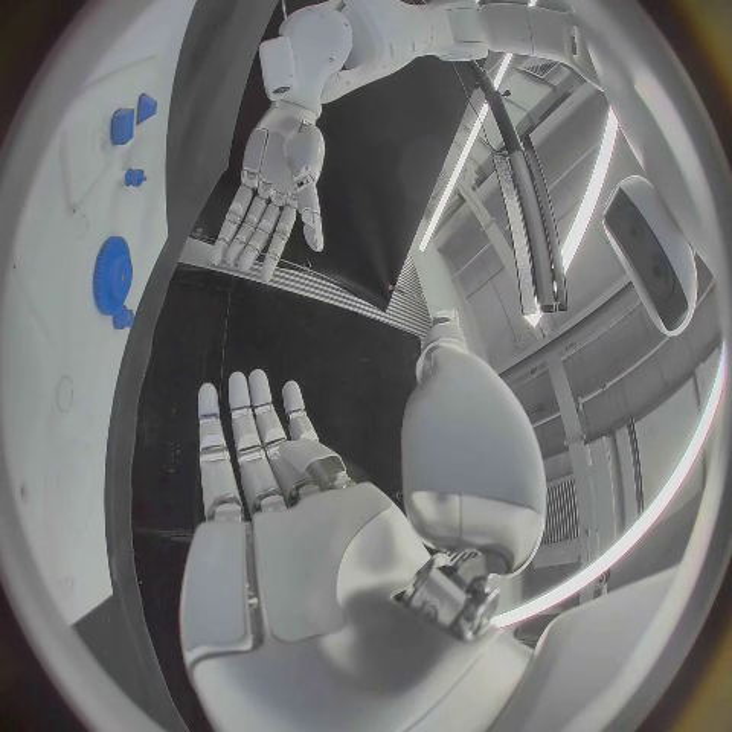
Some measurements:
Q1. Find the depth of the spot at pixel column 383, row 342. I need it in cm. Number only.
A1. 119

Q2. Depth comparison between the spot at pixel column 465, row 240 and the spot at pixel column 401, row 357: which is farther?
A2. spot at pixel column 465, row 240

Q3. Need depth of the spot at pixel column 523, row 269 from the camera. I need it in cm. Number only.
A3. 40

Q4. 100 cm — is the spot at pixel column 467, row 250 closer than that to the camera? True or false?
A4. False

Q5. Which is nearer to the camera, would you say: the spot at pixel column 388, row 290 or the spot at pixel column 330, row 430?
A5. spot at pixel column 330, row 430

